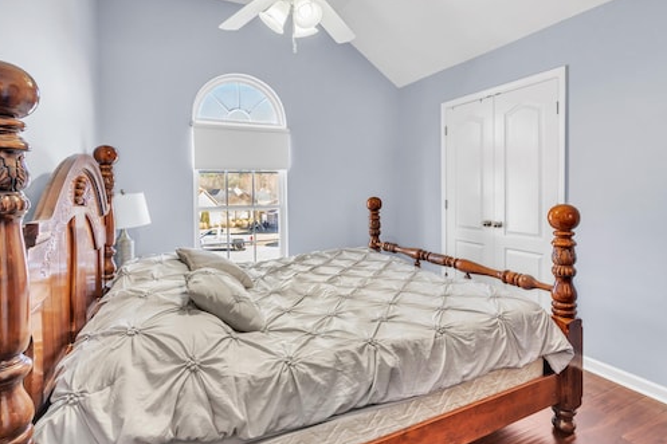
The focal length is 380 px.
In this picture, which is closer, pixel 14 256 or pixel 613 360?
pixel 14 256

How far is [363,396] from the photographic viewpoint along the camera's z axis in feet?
4.51

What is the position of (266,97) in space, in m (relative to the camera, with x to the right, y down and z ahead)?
(-0.67, -1.29, 3.87)

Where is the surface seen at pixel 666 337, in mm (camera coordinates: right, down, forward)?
(2033, 701, 2169)

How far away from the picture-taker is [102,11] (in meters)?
3.22

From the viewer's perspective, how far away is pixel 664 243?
214cm

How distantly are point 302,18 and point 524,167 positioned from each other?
210 cm

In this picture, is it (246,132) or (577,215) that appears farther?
(246,132)

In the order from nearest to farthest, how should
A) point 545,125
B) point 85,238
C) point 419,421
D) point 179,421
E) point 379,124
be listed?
point 179,421 < point 419,421 < point 85,238 < point 545,125 < point 379,124

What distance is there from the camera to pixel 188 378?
3.92ft

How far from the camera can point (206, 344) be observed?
129 cm

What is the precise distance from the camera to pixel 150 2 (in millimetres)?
3351

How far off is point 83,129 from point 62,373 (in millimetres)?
1947

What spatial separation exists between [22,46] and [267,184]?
8.54 feet

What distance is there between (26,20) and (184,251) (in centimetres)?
122

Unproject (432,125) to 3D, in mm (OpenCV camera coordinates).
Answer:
(1101, -1069, 3989)

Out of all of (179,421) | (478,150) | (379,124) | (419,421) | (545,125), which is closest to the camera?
(179,421)

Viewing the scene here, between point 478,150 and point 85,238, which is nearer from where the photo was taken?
point 85,238

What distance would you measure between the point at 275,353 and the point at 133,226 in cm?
199

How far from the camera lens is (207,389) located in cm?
119

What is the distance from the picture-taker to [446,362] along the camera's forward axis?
58.7 inches

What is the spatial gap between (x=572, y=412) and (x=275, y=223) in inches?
118

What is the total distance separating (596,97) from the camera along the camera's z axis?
2.43 meters
